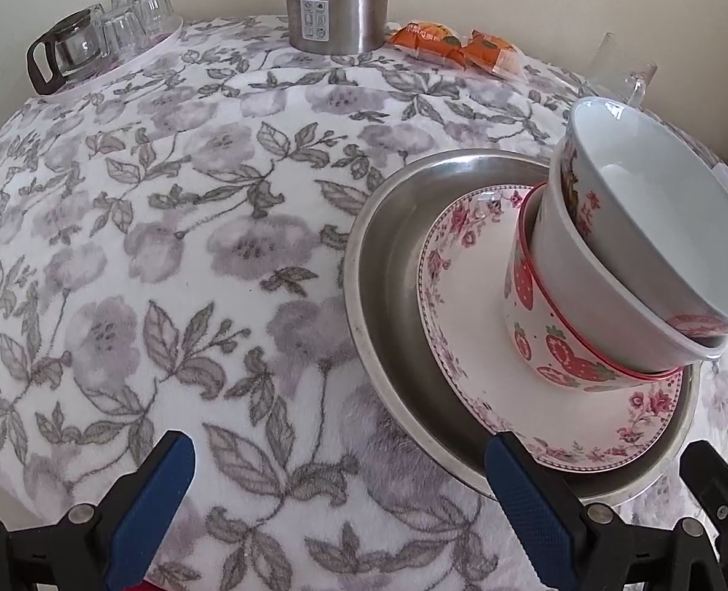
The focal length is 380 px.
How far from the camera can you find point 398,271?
0.658 ft

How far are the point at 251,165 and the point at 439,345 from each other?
21.9cm

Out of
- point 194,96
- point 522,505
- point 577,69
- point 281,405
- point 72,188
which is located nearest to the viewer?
point 522,505

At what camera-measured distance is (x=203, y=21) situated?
47.8 cm

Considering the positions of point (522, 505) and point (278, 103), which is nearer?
point (522, 505)

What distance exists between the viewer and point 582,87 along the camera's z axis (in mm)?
409

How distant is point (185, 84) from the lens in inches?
14.33

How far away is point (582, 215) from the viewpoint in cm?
11.2

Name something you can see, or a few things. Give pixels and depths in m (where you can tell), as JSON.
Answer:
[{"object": "white bowl", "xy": [573, 265], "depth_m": 0.117}, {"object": "steel plate", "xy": [388, 253], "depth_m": 0.205}, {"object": "pink-flowered plate", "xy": [468, 351], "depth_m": 0.189}, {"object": "tilted top bowl", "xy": [665, 216]}, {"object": "strawberry bowl", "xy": [554, 339], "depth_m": 0.143}]

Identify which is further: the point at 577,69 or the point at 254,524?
the point at 577,69

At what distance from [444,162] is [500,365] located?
13.4 cm

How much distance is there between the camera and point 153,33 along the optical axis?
408mm

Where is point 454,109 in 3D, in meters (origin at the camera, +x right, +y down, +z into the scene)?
(0.094, -0.191, 0.345)

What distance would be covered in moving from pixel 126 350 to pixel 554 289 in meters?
0.244

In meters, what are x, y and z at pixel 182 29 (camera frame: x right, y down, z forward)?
(-0.289, -0.462, 0.466)

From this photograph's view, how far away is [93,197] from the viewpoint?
27.3 cm

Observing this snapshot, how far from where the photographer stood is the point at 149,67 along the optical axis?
39.6 cm

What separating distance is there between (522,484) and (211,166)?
0.313 m
